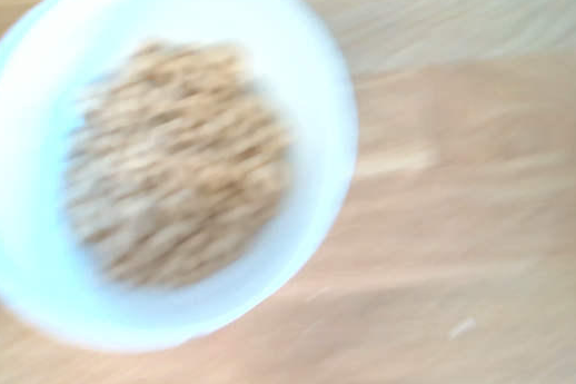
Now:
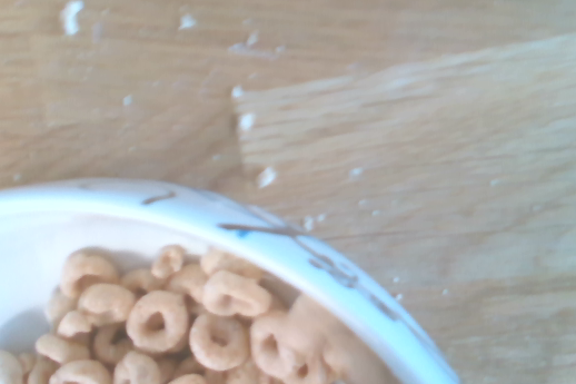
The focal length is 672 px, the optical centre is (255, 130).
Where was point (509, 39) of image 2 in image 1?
out of view
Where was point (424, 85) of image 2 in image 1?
out of view
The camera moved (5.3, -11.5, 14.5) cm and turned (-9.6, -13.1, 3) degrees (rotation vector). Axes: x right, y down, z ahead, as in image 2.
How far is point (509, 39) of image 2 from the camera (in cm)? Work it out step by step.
In image 1: out of view, so can't triangulate
Depth ≈ 14.7 cm
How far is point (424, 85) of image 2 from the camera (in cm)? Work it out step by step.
In image 1: out of view, so can't triangulate
Depth ≈ 15.1 cm
